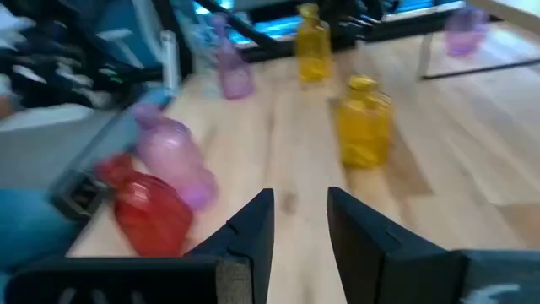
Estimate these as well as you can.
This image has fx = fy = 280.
Q: How much length does the bumpy pink vase at pixel <167, 150> have?
A: 13.2 cm
B: 7.9 cm
A: A
Q: Jaw opening for the bumpy pink vase at pixel <167, 150>?
A: 3.1 cm
B: 5.4 cm
C: 16.1 cm
D: 9.3 cm
A: B
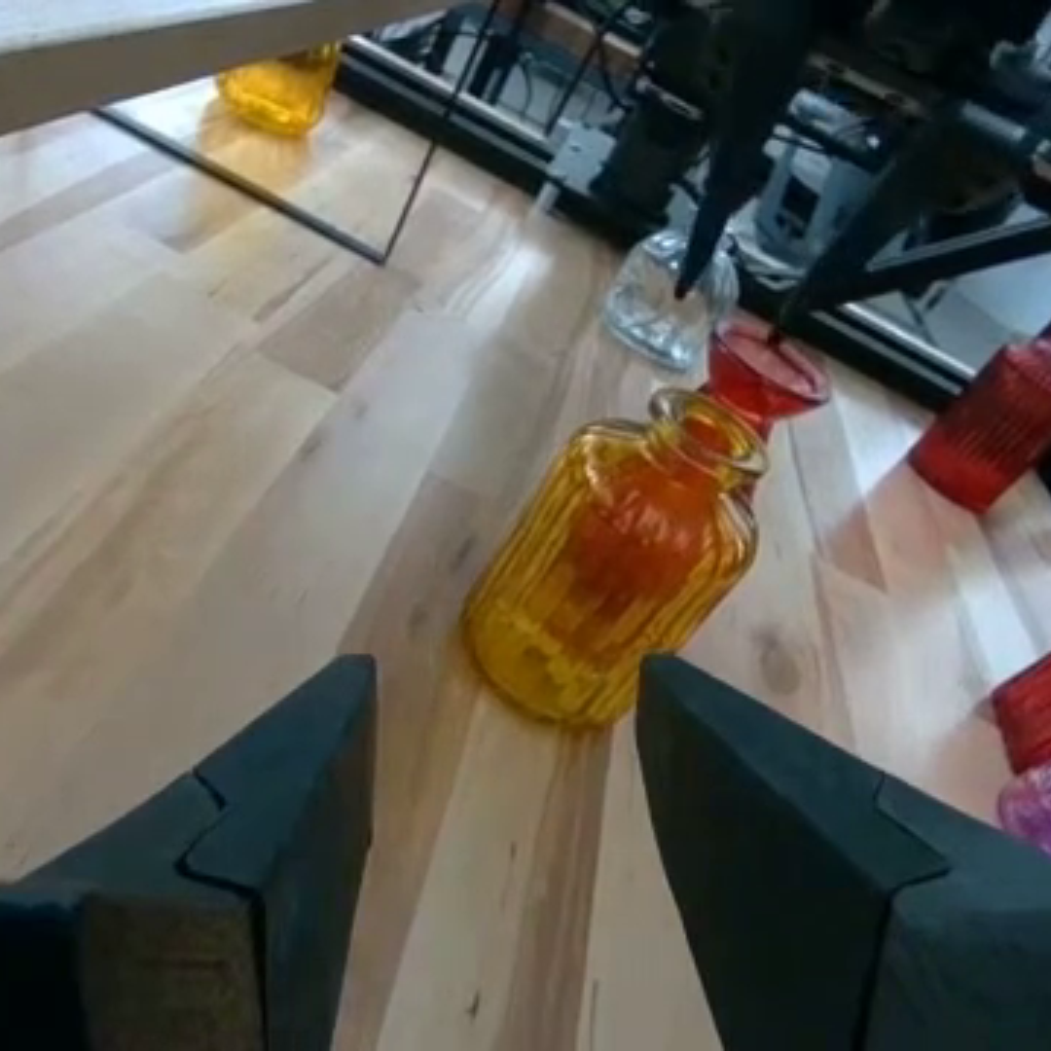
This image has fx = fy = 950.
Q: How much length does the amber vase at pixel <626, 553> have?
A: 48.9 cm
B: 17.1 cm
C: 10.1 cm
D: 28.9 cm
A: C
Q: Jaw opening for the amber vase at pixel <626, 553>?
A: 2.7 cm
B: 8.0 cm
C: 3.9 cm
D: 5.6 cm
A: D
